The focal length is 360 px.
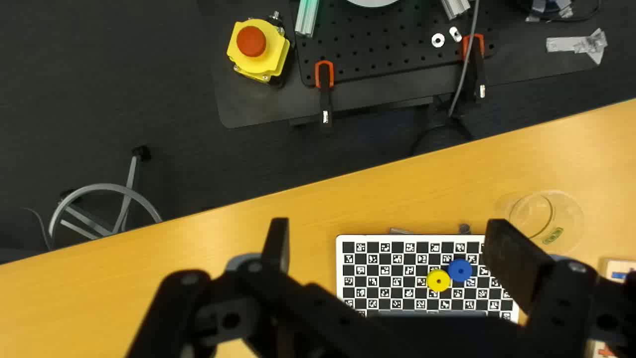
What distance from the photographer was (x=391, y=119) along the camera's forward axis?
62.40 inches

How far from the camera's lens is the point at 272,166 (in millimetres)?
1670

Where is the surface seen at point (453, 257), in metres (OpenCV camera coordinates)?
(0.219, 0.124, 0.595)

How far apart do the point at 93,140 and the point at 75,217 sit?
0.37 m

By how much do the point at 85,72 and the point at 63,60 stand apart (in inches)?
4.66

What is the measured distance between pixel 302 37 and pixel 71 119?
1.64 meters

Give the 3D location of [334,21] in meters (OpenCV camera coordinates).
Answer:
(0.024, -0.251, 0.571)

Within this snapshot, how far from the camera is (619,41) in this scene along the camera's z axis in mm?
1465

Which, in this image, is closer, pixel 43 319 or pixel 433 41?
pixel 433 41

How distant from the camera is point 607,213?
577mm

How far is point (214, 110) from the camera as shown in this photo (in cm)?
166.6

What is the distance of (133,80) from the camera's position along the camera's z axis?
168.8 centimetres

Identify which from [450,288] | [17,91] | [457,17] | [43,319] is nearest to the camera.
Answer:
[457,17]

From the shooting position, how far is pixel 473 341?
87mm

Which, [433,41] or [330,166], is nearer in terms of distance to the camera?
[433,41]

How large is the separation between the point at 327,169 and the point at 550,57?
1.14m

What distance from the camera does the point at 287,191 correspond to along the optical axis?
614mm
